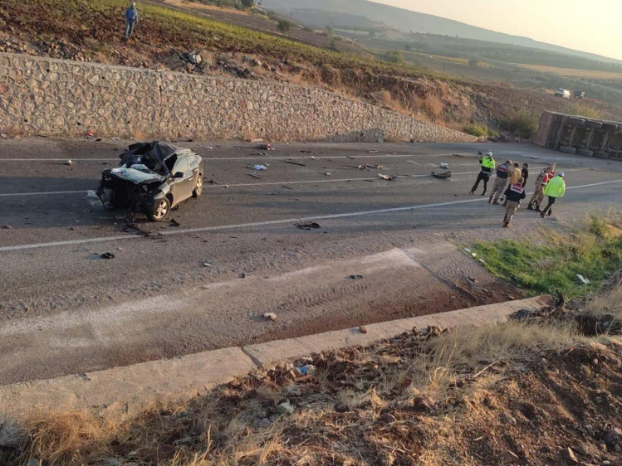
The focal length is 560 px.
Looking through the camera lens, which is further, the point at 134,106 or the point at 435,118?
the point at 435,118

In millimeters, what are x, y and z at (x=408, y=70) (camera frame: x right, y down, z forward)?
(8736, -14538, 49626)

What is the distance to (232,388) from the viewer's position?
21.3ft

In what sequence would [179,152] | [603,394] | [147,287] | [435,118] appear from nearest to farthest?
1. [603,394]
2. [147,287]
3. [179,152]
4. [435,118]

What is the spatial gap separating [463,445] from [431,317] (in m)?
5.04

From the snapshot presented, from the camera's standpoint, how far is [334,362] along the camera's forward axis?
23.6ft

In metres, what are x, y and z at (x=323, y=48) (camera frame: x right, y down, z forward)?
(1.21, -17.87, 54.02)

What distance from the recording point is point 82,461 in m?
4.82

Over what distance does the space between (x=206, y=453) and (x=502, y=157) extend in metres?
33.0

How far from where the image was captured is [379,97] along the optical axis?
37.0m

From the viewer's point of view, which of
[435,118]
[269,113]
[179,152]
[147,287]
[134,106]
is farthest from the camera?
[435,118]

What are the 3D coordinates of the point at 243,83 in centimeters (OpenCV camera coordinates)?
(-310, -692, 2586)

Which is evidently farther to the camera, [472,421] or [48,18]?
[48,18]

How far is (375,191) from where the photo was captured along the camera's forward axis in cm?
1948

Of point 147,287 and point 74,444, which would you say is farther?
point 147,287

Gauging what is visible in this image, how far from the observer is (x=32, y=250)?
10221mm

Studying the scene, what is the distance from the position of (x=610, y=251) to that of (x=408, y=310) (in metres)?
9.21

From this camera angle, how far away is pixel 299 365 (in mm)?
7332

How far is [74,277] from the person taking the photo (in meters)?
9.37

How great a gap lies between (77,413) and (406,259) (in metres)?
8.79

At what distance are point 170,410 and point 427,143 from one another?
31.8 meters

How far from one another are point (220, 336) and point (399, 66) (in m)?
47.7

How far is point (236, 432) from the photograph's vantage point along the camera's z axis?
16.4 feet
